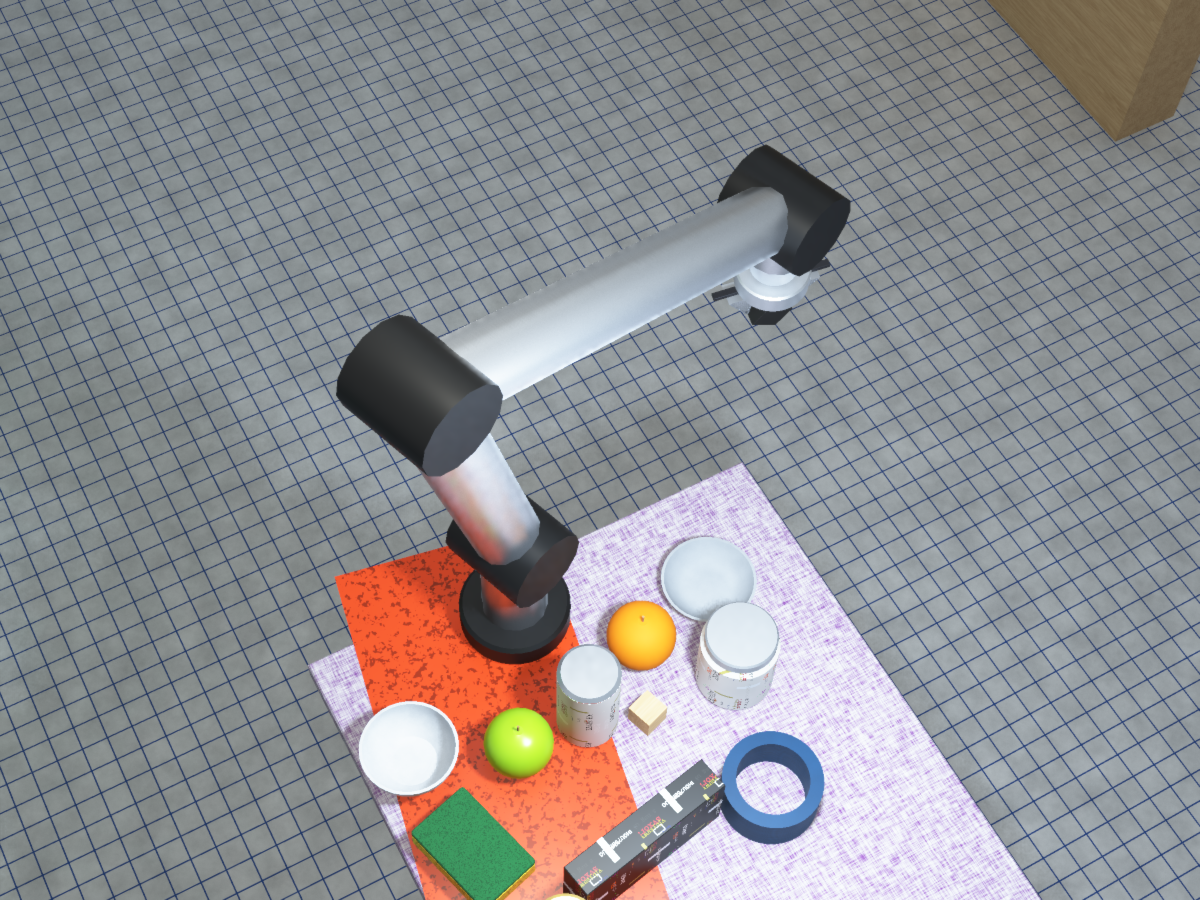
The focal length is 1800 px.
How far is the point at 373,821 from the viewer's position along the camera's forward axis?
2729 mm

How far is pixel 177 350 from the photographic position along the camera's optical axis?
3.18 meters

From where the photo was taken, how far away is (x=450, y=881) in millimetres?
1811

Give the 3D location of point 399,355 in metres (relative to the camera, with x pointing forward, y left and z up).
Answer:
(1.435, 0.160, 0.075)

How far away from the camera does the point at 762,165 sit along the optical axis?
177.7cm

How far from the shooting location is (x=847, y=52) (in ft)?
11.78

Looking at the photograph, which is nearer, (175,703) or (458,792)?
(458,792)

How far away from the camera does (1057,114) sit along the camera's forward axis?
11.535 feet

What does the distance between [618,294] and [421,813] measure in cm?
61.1

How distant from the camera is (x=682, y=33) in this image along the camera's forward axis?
142.05 inches

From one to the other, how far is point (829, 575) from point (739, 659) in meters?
1.15

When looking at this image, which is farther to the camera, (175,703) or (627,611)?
(175,703)

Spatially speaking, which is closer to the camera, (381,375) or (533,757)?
(381,375)

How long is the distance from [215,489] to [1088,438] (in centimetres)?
150.2

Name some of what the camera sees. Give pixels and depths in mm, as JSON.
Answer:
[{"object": "bowl", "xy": [408, 748], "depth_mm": 1886}]

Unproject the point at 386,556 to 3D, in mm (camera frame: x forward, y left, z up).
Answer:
(2969, 353, -176)

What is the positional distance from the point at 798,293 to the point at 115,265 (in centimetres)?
176.2

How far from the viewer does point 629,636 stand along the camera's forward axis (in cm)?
189.3
